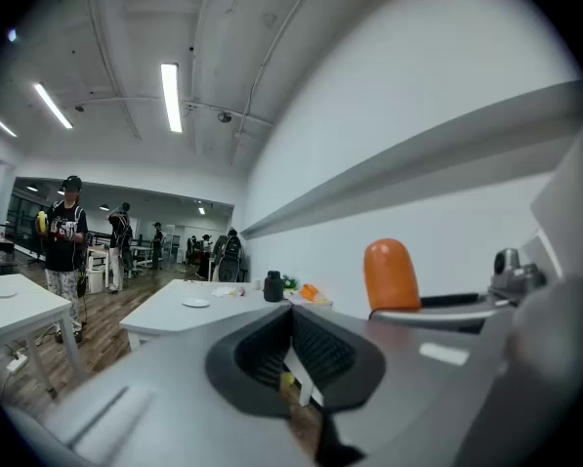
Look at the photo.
(1) please estimate depth for the sausage seen at (391, 275)
A rough figure will do.
Solution: The image puts the sausage seen at (391, 275) at a depth of 11 cm.
(2) What's the distance to pixel (274, 289) from the camera position? A rough figure will do.
Solution: In this image, the depth of pixel (274, 289) is roughly 94 cm.
(3) Between pixel (252, 287) and pixel (320, 131), which is nearer the lens?
Solution: Of pixel (320, 131) and pixel (252, 287), the one in front from the camera's view is pixel (320, 131).
(4) Please compare pixel (214, 199) and pixel (253, 216) and say which is nearer to the camera.
Solution: When pixel (214, 199) and pixel (253, 216) are compared by distance to the camera, the closer is pixel (253, 216).
(5) Tell me the distance from the camera to pixel (310, 191). A rough figure will do.
Solution: Looking through the camera, pixel (310, 191) is about 86 cm away.
(6) Camera distance of pixel (186, 196)? A rough figure will do.
Solution: The range from the camera to pixel (186, 196) is 255 cm.
(7) If I drew a straight line from pixel (320, 131) to the sausage seen at (391, 275), how long would it be? A rough figure will do.
Solution: Pixel (320, 131) and the sausage seen at (391, 275) are 98 cm apart.
